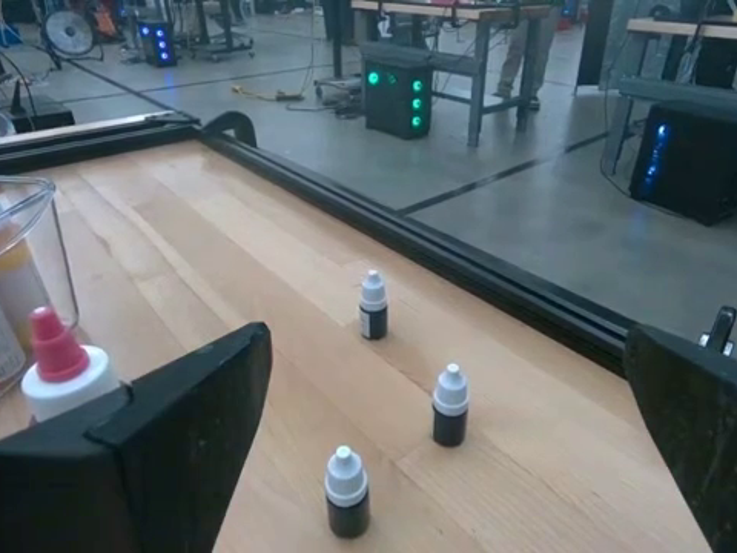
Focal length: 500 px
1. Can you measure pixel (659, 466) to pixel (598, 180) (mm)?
2253 mm.
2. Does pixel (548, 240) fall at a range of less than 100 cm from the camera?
Nope.
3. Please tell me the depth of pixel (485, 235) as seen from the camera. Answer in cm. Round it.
182 cm.
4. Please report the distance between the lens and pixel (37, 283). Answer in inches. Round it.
12 in.
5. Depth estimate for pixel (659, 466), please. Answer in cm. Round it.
24 cm.
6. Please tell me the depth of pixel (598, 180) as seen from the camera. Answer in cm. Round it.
222 cm.
